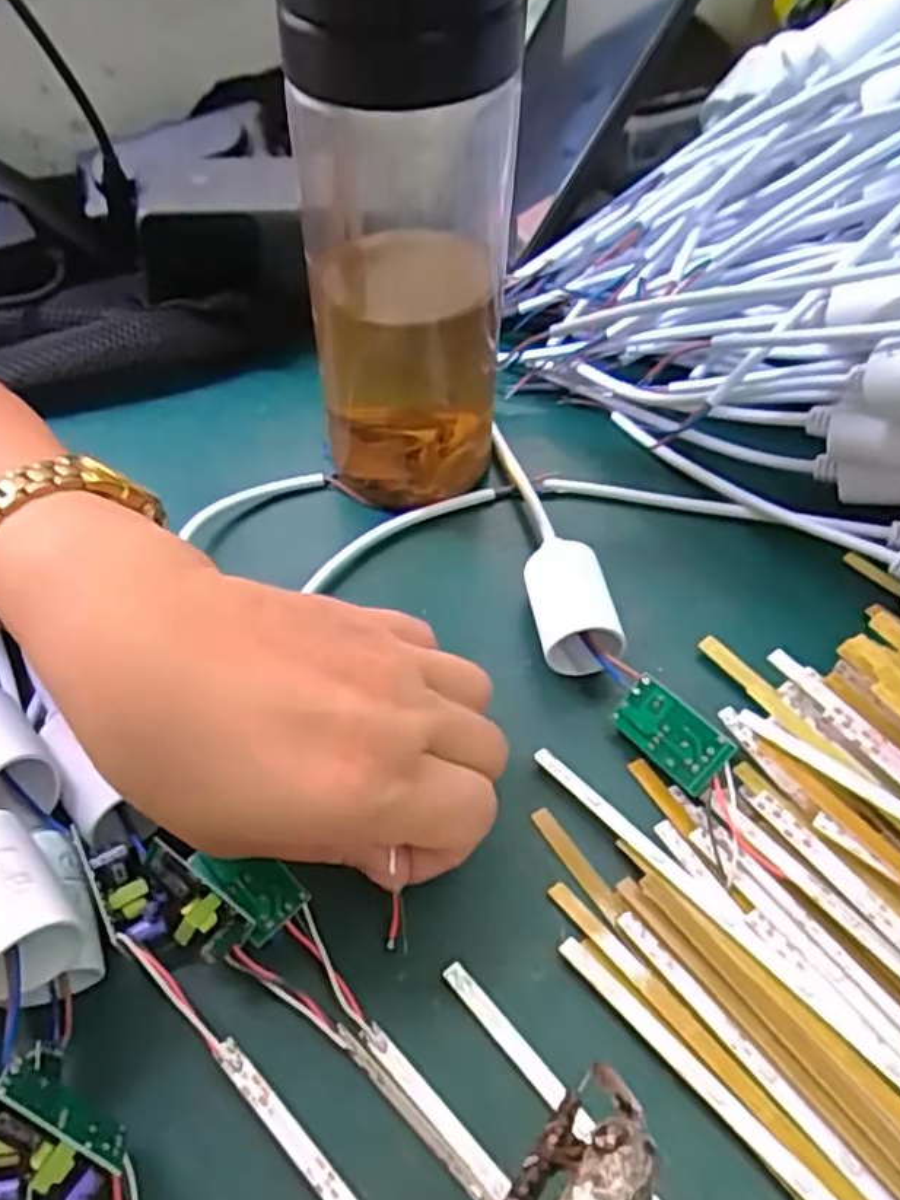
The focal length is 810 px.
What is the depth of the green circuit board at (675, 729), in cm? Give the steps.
Endpoints: (623, 697), (717, 776)
Physical span ~ 4.1 cm
Span in the image = sqrt((717 - 623)**2 + (776 - 697)**2) = 123 px
Depth = focal length * physical span / span in the image = 810 * 4.1 / 123 = 27.0 cm
